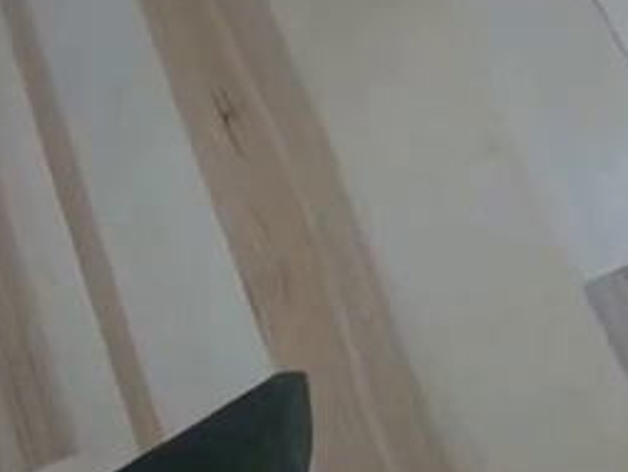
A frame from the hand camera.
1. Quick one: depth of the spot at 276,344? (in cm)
Roughly 23.7 cm.
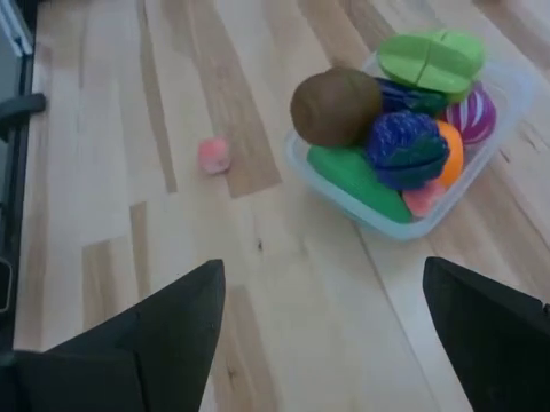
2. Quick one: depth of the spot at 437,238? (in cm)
Roughly 27.6 cm.
